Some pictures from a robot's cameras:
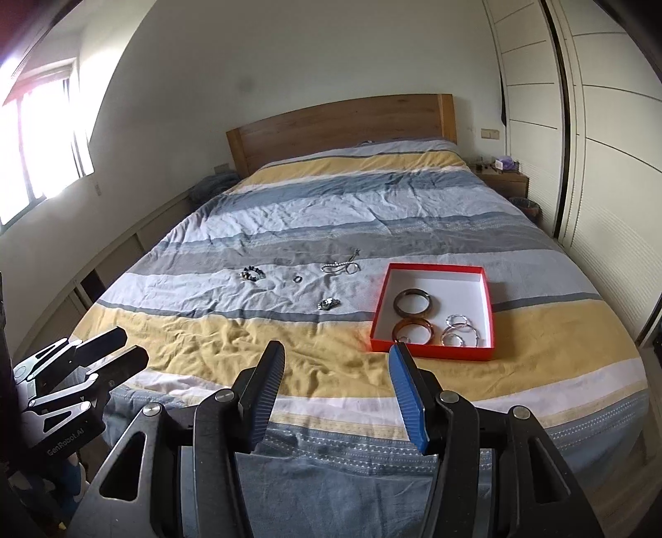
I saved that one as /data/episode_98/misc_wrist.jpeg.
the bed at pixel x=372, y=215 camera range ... 85.5 cm
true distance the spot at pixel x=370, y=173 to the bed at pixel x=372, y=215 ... 65.2 cm
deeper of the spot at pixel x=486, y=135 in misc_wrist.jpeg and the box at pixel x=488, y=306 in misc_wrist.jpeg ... the spot at pixel x=486, y=135 in misc_wrist.jpeg
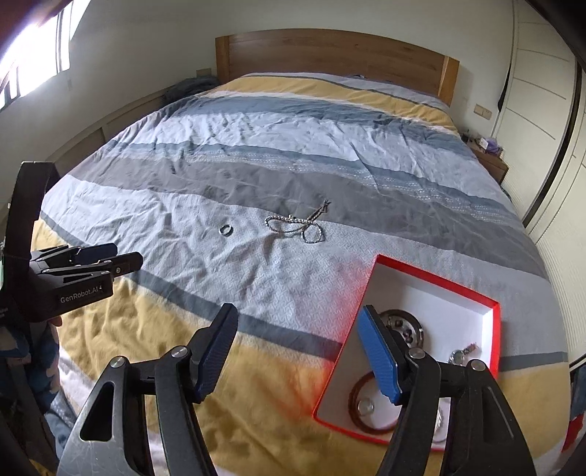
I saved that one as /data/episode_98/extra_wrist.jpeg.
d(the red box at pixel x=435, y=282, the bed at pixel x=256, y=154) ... 48.3 cm
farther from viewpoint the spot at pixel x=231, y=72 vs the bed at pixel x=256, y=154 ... the spot at pixel x=231, y=72
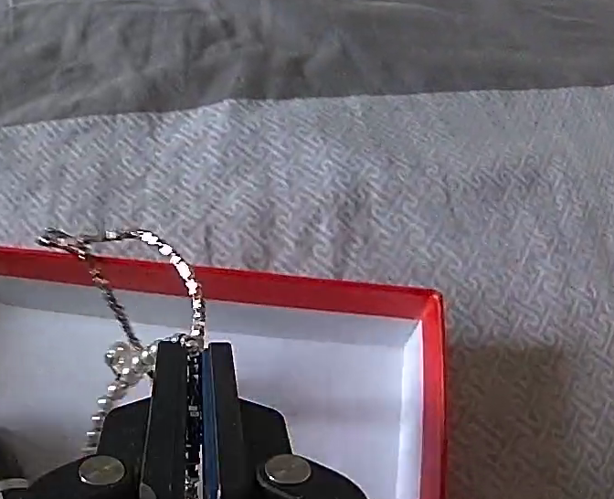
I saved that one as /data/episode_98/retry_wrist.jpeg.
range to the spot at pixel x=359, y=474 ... 15.7 cm
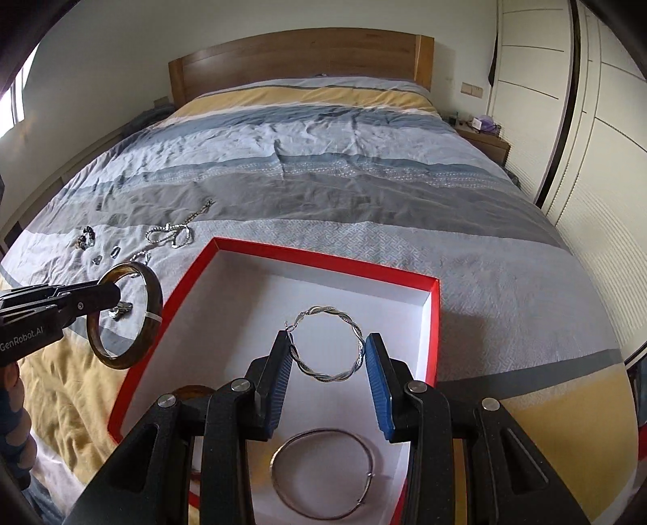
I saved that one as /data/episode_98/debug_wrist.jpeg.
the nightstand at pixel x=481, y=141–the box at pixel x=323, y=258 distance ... 151.4 cm
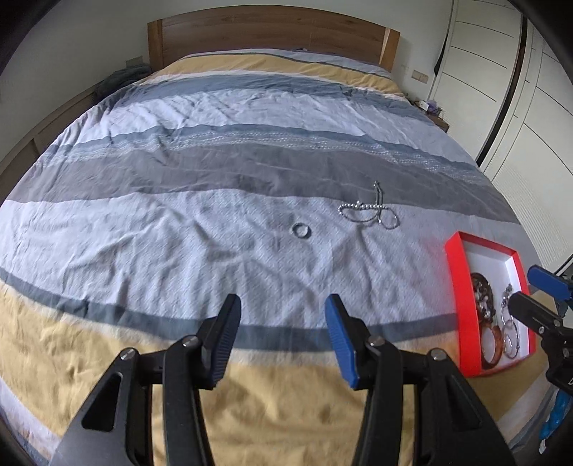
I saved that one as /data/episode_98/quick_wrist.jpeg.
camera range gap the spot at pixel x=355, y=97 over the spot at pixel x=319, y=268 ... 49.4 cm
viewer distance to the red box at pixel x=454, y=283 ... 23.3 cm
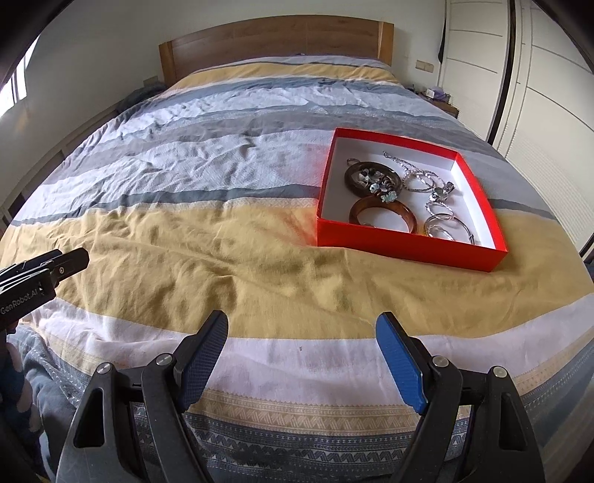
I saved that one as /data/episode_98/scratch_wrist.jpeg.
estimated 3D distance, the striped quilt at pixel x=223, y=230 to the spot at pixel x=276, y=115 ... 38.3 cm
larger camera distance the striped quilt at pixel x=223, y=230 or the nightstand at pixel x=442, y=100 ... the nightstand
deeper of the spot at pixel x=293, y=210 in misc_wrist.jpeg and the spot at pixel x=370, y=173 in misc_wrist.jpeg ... the spot at pixel x=370, y=173 in misc_wrist.jpeg
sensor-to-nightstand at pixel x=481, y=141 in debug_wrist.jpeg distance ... 112.6 cm
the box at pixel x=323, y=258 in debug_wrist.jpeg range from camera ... 20.2 cm
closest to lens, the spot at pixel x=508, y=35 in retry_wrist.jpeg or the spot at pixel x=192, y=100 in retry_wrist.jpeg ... the spot at pixel x=192, y=100 in retry_wrist.jpeg
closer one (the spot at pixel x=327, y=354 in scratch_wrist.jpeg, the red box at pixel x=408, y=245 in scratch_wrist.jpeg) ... the spot at pixel x=327, y=354 in scratch_wrist.jpeg
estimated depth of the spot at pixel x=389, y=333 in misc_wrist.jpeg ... 43.8 cm
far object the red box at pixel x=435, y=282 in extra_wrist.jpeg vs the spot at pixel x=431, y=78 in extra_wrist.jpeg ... the spot at pixel x=431, y=78 in extra_wrist.jpeg
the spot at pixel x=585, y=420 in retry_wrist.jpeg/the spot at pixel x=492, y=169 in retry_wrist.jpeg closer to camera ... the spot at pixel x=585, y=420 in retry_wrist.jpeg
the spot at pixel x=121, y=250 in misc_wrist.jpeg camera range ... 131.7 cm
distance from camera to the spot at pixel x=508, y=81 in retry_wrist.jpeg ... 25.1 cm
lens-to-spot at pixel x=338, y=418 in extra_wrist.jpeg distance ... 17.9 cm
